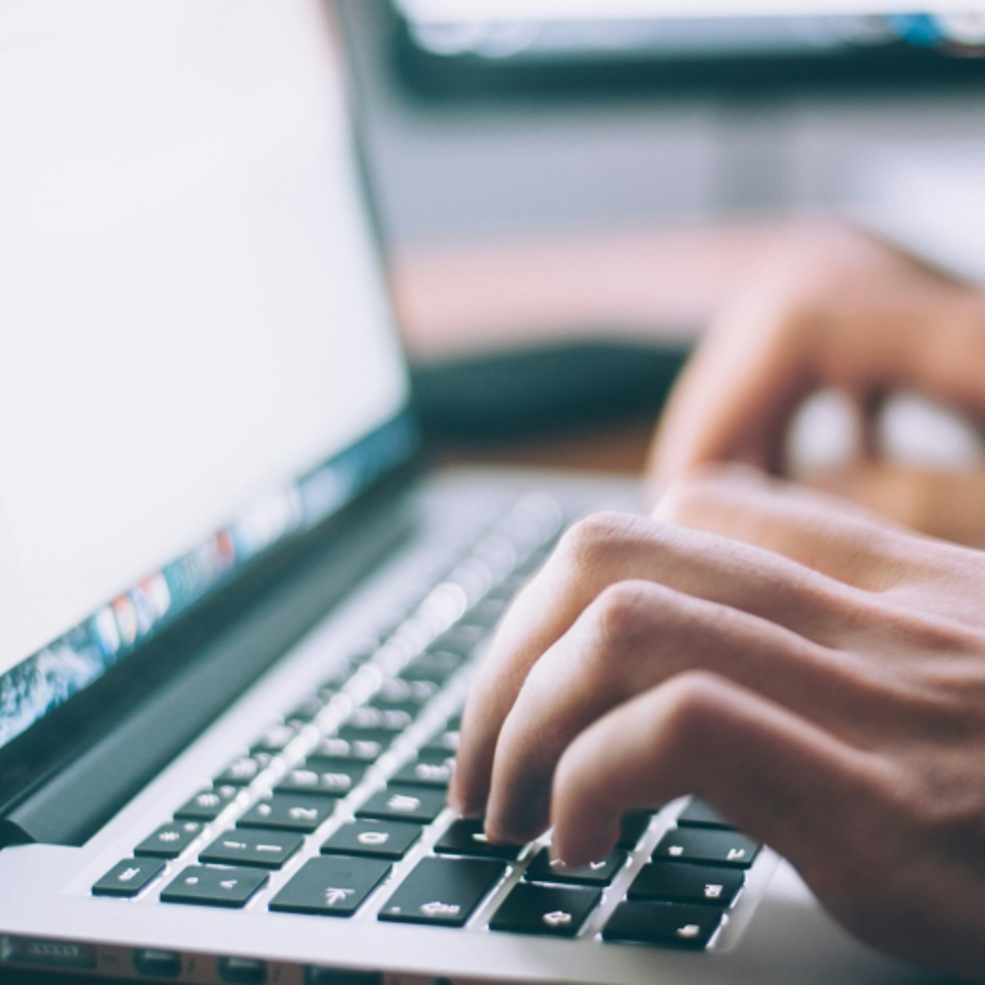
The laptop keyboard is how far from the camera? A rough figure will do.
around 307mm
